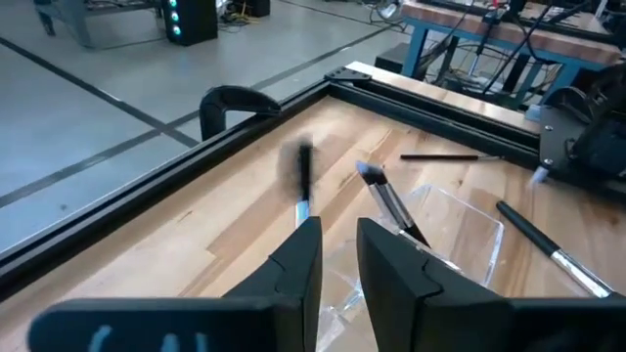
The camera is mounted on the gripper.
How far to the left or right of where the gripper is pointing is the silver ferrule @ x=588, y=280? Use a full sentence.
To be in line with the silver ferrule @ x=588, y=280, the fingertips should slide 219 millimetres to the right.

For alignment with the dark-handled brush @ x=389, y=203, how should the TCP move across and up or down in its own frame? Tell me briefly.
Go 33 millimetres to the right and 21 millimetres down.

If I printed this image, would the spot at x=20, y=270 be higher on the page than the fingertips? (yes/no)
No.

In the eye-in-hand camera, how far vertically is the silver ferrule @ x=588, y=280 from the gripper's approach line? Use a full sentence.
From the hand camera's perspective, the silver ferrule @ x=588, y=280 is offset from the gripper centerline by 115 millimetres down.

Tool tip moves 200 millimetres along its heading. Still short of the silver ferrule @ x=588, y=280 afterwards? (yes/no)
no

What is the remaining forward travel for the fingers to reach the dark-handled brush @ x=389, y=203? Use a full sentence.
The along-axis distance from the fingertips to the dark-handled brush @ x=389, y=203 works out to 71 millimetres.

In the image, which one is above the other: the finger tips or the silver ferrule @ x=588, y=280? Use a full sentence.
The finger tips appear above the silver ferrule @ x=588, y=280 in the image.

